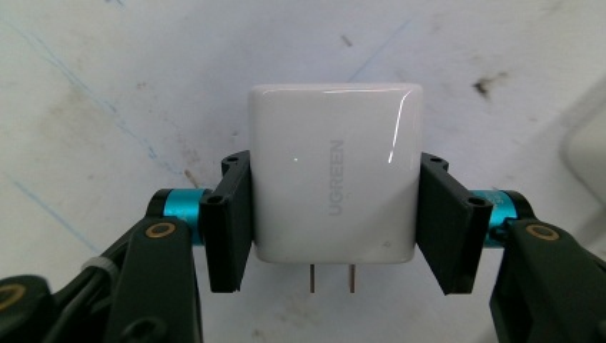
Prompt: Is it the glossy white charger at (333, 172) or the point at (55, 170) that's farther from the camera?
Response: point at (55, 170)

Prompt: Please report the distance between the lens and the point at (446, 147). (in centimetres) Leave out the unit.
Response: 12.8

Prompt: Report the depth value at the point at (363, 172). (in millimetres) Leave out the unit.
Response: 85

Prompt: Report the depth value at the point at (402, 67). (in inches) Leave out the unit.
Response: 4.9

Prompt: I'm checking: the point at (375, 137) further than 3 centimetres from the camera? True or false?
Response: true

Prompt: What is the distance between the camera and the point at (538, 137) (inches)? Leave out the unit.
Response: 5.0

